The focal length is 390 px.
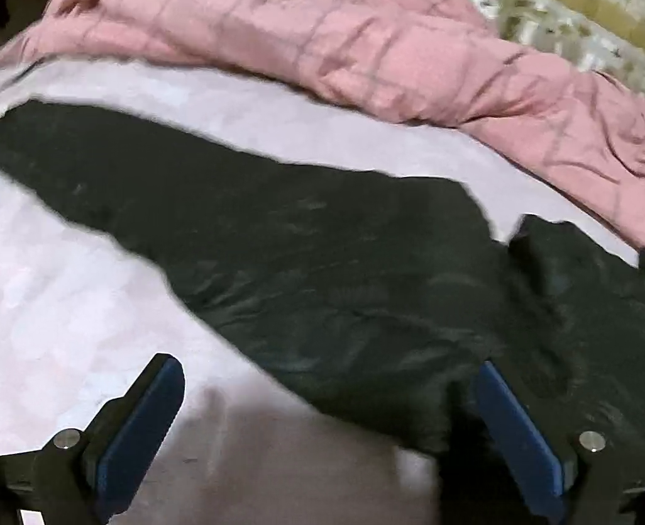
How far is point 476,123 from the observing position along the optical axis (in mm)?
500

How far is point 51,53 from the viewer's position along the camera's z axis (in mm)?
449

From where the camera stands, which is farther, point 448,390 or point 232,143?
point 232,143

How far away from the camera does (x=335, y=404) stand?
164mm

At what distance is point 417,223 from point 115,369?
18.7 centimetres

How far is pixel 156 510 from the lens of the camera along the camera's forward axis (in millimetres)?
113

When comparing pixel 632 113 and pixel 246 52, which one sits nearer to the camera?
pixel 246 52

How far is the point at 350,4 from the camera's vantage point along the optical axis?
462 mm

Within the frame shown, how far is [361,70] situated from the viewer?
444mm

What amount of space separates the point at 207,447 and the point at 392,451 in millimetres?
80

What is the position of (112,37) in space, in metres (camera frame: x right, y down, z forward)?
(-0.326, -0.343, 0.456)

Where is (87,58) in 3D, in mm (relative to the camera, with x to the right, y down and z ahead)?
(-375, -319, 468)

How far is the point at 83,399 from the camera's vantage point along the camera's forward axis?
0.135m

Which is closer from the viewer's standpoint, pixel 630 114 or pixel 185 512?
pixel 185 512

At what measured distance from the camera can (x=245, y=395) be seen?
16.3 centimetres

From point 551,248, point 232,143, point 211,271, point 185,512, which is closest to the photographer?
point 185,512

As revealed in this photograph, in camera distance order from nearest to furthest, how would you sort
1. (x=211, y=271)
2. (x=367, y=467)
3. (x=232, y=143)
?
(x=367, y=467), (x=211, y=271), (x=232, y=143)

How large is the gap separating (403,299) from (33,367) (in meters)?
0.185

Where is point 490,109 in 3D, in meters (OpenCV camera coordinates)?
(0.241, -0.218, 0.487)

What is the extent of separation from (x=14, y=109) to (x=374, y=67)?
0.419 m

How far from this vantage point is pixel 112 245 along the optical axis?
0.207m

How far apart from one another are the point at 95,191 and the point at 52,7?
1.909 feet
